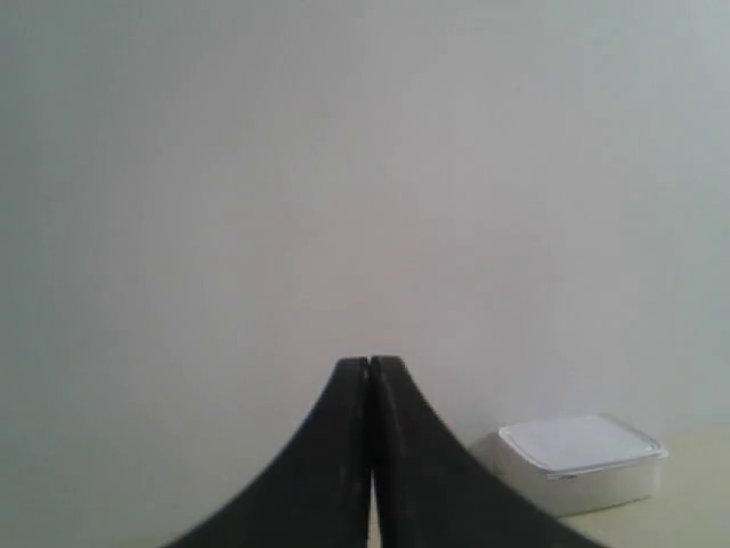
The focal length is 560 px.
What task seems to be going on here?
The gripper may be approaching the white lidded box, but the exact task isn't clear.
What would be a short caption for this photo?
Lidded box beyond dark gripper
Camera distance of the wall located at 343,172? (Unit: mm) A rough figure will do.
672 mm.
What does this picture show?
A dark gripper points toward a plain pale wall, with a white lidded box resting on a light surface to the right.
